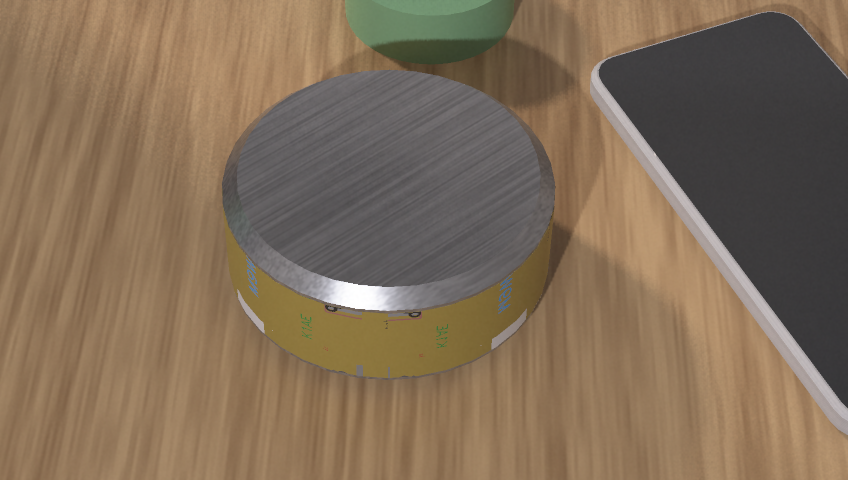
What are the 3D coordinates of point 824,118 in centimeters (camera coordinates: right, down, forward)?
(11.4, -3.5, 49.8)

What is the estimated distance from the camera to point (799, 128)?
49.5 centimetres

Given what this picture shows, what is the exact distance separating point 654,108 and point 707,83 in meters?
0.020

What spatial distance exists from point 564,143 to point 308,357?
0.359 feet

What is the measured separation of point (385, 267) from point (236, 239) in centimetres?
3.9

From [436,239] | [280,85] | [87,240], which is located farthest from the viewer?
[280,85]

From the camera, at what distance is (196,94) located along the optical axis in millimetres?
513

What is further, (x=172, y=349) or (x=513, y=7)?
(x=513, y=7)

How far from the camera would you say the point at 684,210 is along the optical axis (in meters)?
0.477

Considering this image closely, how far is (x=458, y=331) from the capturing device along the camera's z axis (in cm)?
43.0

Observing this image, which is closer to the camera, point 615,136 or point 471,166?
point 471,166

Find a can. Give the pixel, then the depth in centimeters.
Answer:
(388, 223), 43.2 centimeters

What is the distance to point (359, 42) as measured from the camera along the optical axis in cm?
53.0

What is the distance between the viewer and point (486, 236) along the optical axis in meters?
0.429

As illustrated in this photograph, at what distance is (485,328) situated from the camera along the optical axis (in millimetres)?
435

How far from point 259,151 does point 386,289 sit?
0.057 meters

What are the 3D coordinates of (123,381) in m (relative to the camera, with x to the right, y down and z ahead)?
(-0.076, 0.036, 0.442)

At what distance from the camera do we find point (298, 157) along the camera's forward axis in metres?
0.447
